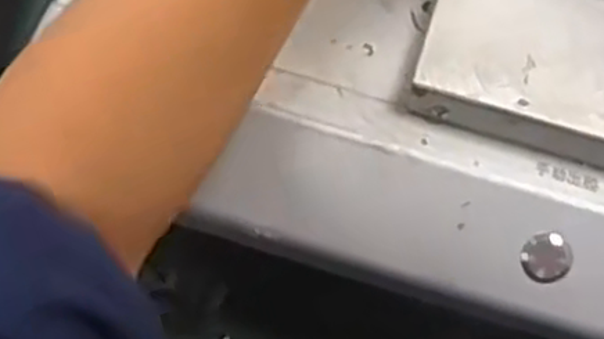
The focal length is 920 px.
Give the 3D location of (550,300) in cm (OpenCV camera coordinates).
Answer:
(11.0, 5.8, 40.3)

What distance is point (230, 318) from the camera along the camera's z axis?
1.704 feet

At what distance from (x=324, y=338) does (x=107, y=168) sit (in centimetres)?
21.8

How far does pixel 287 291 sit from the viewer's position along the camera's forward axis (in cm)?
51.3

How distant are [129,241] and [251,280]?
16.4 cm

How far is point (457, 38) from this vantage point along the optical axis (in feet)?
1.303

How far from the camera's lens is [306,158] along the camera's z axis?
415 millimetres

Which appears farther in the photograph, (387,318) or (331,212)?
(387,318)

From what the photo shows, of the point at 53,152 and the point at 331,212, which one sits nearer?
the point at 53,152

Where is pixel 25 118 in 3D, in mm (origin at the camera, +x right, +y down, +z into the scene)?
(-95, -18, 321)

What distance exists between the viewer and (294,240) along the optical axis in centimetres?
41.7

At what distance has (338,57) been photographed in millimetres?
419

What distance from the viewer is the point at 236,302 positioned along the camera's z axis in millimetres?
512

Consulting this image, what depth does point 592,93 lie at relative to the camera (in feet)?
1.272

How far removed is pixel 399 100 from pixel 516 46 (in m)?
0.057

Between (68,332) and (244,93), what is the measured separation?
0.360 ft

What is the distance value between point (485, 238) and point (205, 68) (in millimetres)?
151

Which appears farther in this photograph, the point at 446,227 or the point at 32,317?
the point at 446,227

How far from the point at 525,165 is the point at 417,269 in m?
0.066

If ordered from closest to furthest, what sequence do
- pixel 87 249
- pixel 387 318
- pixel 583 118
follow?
pixel 87 249, pixel 583 118, pixel 387 318

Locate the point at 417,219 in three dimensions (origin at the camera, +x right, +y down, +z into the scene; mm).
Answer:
(52, 22, 409)

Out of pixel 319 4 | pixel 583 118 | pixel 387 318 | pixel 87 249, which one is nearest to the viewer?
pixel 87 249

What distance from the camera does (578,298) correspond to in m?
0.402
